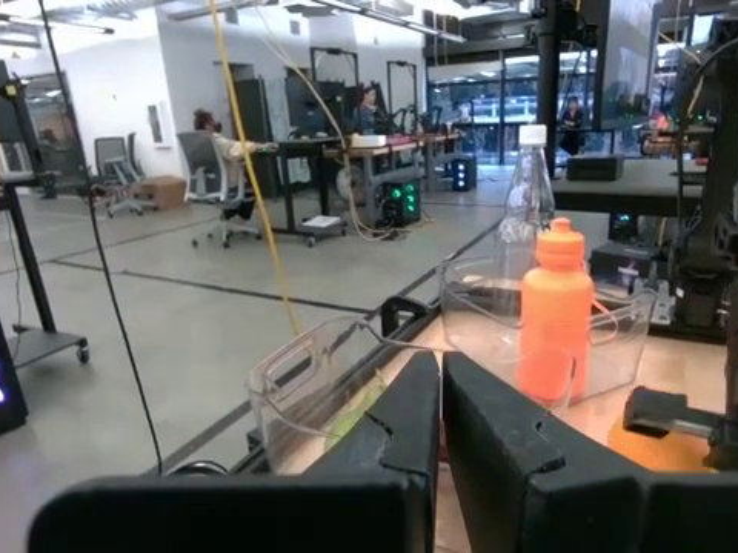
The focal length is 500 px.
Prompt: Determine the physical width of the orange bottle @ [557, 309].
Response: roughly 6.7 cm

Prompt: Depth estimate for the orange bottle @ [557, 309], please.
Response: Around 50.0 cm.

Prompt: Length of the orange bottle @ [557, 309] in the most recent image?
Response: Around 19.3 cm long.

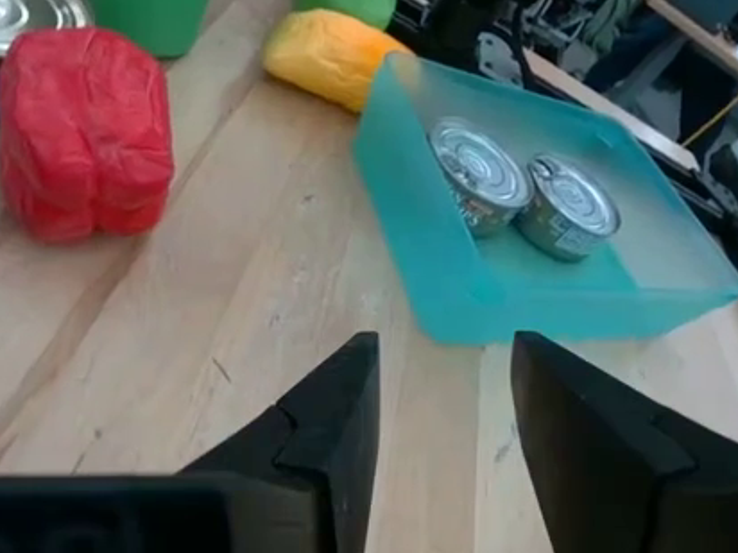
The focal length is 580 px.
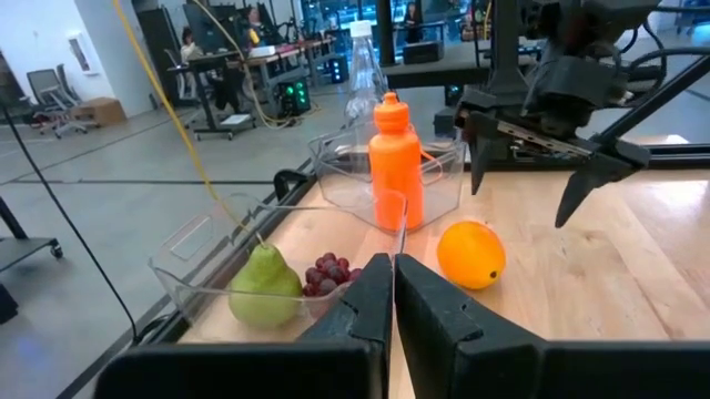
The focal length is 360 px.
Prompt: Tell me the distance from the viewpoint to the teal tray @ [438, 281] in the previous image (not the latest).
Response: Roughly 31.0 cm from the viewpoint.

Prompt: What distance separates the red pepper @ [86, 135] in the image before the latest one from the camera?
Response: Around 22.0 cm.

